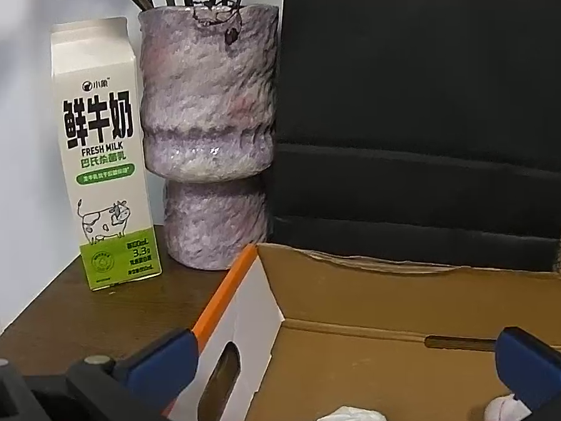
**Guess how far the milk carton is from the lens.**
12.8 in

